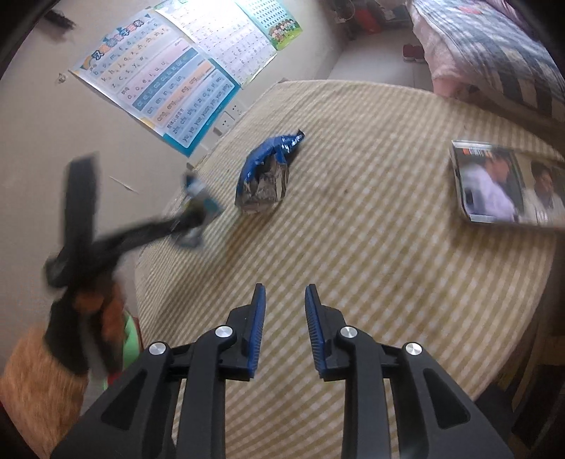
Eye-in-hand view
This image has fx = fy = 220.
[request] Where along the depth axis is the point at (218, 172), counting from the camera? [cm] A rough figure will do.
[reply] It's roughly 34 centimeters from the lens.
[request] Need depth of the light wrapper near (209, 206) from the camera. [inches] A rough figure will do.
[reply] Close to 8 inches.
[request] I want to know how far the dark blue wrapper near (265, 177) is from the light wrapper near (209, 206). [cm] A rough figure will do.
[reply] Best guess: 6 centimeters.
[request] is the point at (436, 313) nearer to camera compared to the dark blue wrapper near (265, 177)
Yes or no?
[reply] Yes
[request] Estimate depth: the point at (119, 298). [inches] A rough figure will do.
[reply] I'd say 6 inches.
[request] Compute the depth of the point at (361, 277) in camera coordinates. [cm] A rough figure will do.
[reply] Its depth is about 15 centimeters.
